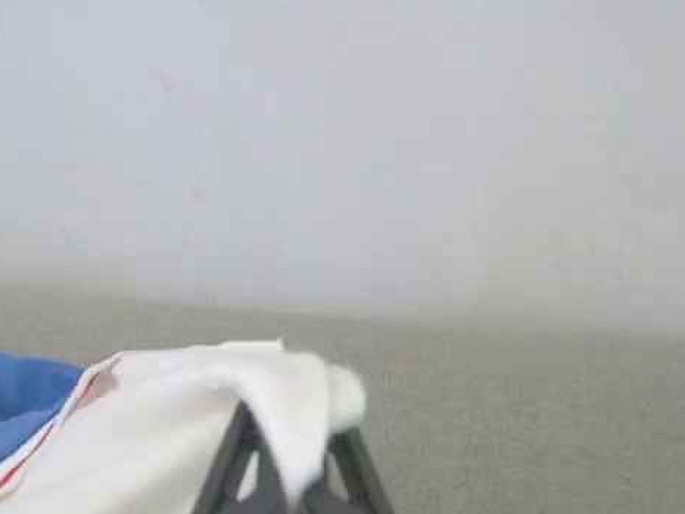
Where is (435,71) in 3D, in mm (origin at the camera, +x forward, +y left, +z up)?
(485, -59, 119)

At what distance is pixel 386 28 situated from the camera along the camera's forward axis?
1.551 feet

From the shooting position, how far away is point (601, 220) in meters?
0.536

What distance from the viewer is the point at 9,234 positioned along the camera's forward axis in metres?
0.620

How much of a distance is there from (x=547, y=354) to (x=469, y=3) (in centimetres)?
23.0

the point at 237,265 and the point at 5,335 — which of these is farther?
the point at 237,265

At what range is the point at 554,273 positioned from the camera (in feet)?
1.874

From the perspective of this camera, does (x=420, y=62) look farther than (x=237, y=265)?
No

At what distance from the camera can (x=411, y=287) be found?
59.7 centimetres

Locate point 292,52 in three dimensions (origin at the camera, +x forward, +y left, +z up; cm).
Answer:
(48.9, 3.4, 13.4)

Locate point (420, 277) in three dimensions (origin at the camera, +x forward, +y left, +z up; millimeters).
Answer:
(590, -62, -18)

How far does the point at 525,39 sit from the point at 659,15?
76mm

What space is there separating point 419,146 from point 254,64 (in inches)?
4.96

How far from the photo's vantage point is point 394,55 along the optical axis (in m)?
0.482

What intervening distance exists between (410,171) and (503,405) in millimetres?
180

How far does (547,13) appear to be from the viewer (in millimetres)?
455

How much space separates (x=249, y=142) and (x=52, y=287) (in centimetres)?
25.5

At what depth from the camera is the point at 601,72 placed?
0.473 m

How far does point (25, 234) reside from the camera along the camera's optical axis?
61.8cm

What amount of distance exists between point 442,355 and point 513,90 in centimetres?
17.9
